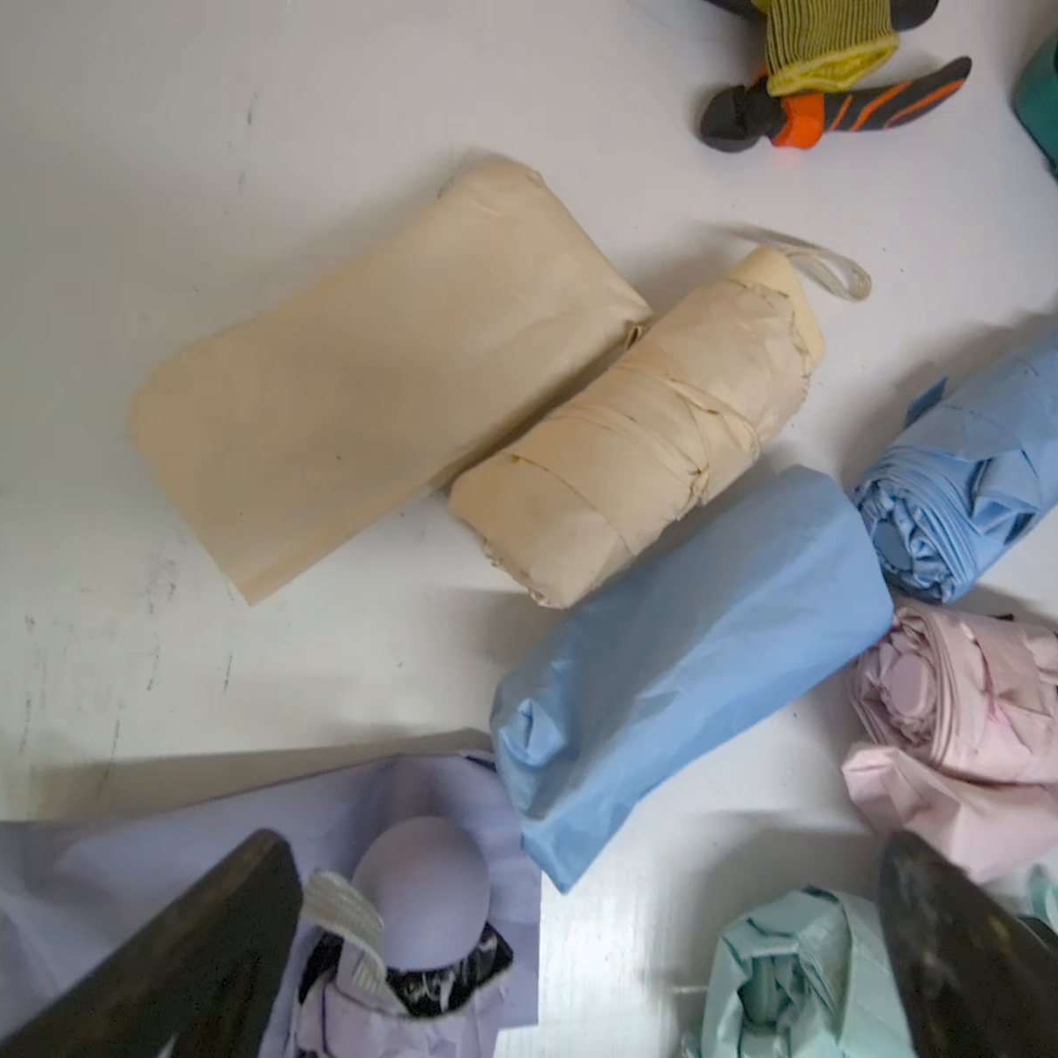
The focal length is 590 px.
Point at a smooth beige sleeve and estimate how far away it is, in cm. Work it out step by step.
Position in the image: (327, 409)
Edge pixels: (176, 503), (592, 242)
Size in the image = sqrt((592 - 176)^2 + (503 - 242)^2) = 491 px
True size ≈ 17.2 cm
Depth = focal length * true size / size in the image = 590 * 17.2 / 491 = 20.7 cm
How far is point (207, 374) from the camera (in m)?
0.213
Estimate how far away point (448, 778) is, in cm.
20.7
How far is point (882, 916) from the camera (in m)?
0.095
